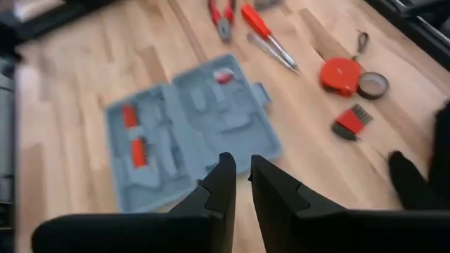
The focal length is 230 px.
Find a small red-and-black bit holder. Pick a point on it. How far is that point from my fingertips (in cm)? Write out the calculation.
Where the fingertips would meet: pixel (245, 165), depth ≈ 10.9 cm
Small red-and-black bit holder: pixel (349, 119), depth ≈ 33.8 cm
Ahead = object depth - fingertip depth = 33.8 - 10.9 = 22.9 cm
Right of the fingertips ≈ 17.8 cm
Down from the fingertips ≈ -2.9 cm
Total distance = sqrt(ahead^2 + right^2 + down^2) = sqrt(22.9^2 + 17.8^2 + (-2.9)^2) = 29.1 cm
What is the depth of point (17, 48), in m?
0.56
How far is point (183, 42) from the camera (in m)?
0.47
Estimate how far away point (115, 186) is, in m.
0.35
